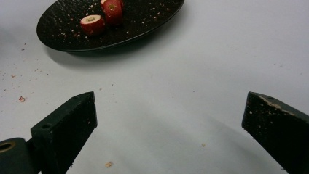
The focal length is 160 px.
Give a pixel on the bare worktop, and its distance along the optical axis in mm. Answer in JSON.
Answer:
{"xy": [204, 65], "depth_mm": 157}

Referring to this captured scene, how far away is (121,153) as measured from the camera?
11.6 cm

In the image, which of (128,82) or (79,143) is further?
(128,82)

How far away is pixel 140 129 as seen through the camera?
0.412ft

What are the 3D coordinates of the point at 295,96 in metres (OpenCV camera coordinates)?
(0.111, 0.008, 0.123)

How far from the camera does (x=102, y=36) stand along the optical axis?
0.191 metres

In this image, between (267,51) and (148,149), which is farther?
(267,51)

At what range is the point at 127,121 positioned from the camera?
0.132m

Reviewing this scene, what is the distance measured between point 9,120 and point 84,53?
0.103m

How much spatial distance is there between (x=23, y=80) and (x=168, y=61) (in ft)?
0.559

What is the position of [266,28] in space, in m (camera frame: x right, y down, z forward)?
(0.127, -0.067, 0.178)

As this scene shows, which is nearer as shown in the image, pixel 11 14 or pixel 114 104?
pixel 114 104

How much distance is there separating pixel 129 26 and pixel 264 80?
157mm

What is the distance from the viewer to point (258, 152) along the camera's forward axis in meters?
0.104

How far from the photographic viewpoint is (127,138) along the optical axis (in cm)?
12.2

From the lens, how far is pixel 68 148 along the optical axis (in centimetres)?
6.4

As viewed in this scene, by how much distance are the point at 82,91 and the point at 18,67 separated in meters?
0.112

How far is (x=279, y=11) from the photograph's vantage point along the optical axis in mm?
193
